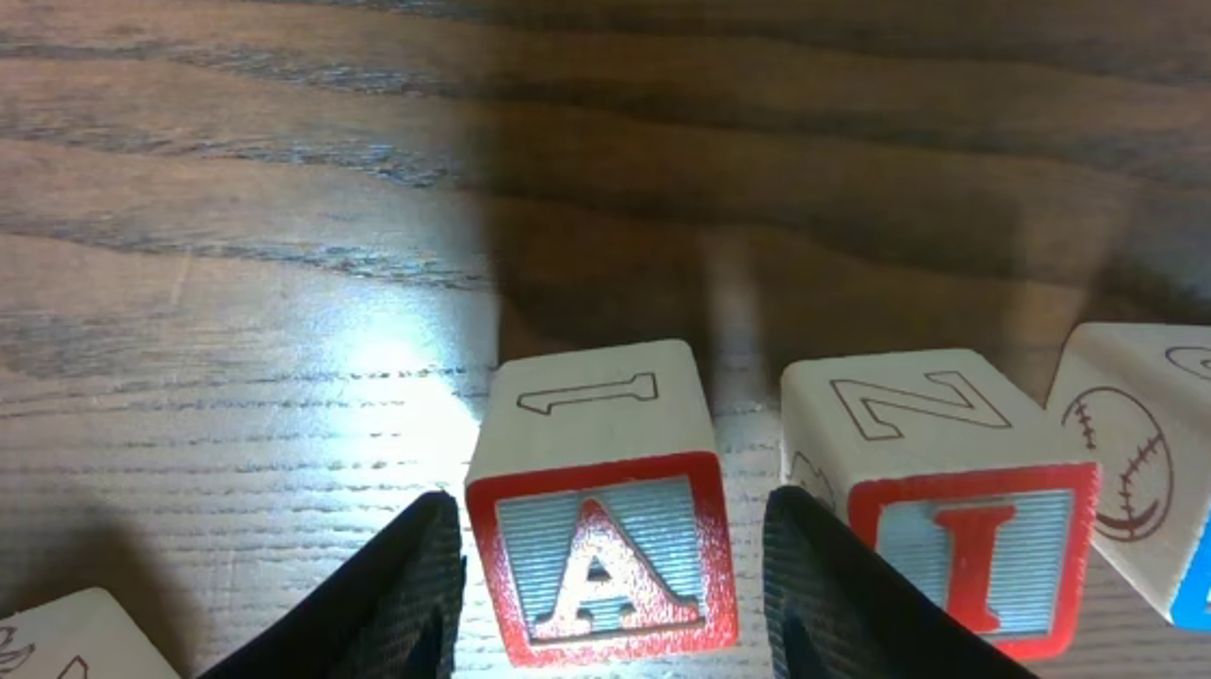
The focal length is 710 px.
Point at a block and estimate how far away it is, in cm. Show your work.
Location: (593, 484)
Endpoints: (472, 523), (721, 490)
Span in the image = √((721 − 472)² + (523 − 490)²) = 251 px
Real span ≈ 2.8 cm
Distance = focal length × real span / span in the image = 710 × 2.8 / 251 = 7.9 cm
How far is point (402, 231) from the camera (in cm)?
10.0
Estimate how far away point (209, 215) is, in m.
0.099
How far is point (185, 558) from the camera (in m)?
0.119
